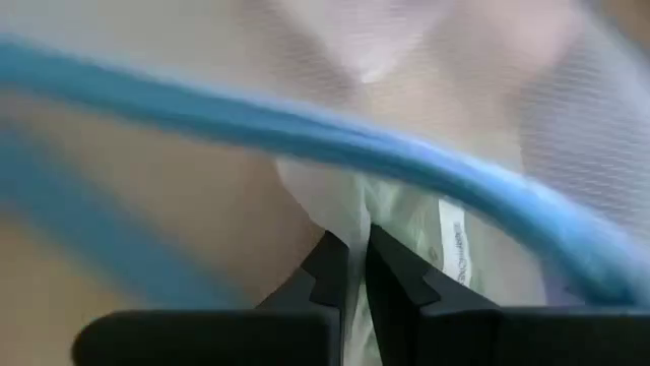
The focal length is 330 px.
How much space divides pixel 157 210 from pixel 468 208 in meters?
0.113

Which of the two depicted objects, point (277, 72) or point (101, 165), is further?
point (277, 72)

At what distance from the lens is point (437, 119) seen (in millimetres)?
142

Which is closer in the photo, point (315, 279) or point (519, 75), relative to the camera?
point (315, 279)

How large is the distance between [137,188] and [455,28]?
151 mm

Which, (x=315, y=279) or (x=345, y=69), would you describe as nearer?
(x=315, y=279)

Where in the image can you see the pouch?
[406,234]

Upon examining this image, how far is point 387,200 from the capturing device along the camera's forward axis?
120mm

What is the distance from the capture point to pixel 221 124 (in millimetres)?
116

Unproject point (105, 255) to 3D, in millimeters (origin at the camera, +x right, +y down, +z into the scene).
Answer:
(-66, 21, 97)

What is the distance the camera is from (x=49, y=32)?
10.7 centimetres

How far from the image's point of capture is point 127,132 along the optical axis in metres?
0.106

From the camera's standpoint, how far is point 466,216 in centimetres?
13.0

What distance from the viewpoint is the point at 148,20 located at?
116 millimetres

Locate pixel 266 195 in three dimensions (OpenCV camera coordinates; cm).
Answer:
(-2.0, 0.4, 11.4)

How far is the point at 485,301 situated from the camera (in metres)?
0.060

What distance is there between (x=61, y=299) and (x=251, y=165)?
6.7 centimetres

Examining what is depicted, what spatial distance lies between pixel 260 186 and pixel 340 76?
56mm
